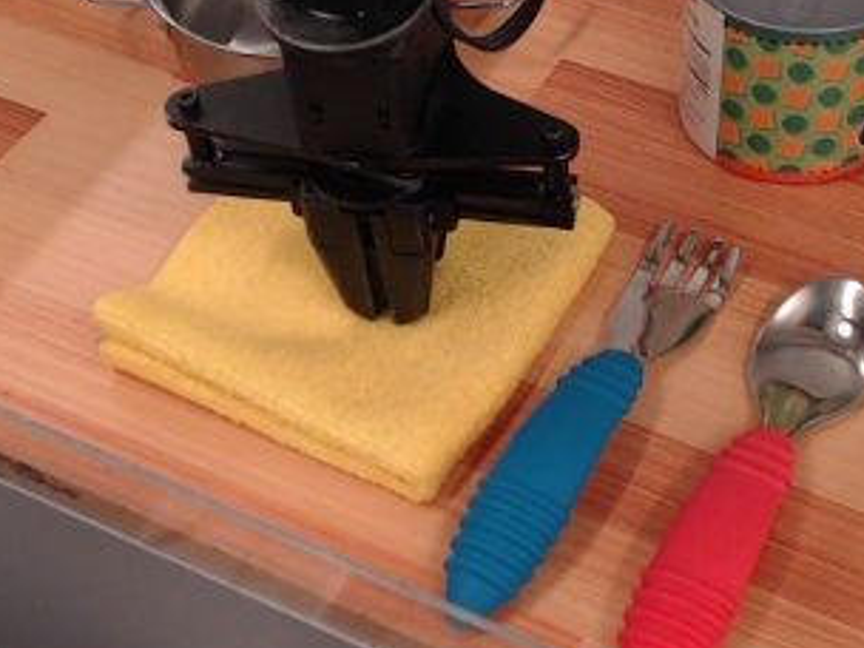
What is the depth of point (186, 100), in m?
0.43
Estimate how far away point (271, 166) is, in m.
0.44
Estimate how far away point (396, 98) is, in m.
0.40
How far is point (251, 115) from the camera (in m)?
0.43
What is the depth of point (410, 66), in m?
0.40
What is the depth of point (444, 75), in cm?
43.2
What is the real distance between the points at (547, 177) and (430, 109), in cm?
3.3
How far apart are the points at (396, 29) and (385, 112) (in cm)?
2.9
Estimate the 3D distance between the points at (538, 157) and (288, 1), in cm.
7.1
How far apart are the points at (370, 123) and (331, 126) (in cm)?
1.0
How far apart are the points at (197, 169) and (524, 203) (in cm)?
8.5
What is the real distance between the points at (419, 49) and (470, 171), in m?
0.04
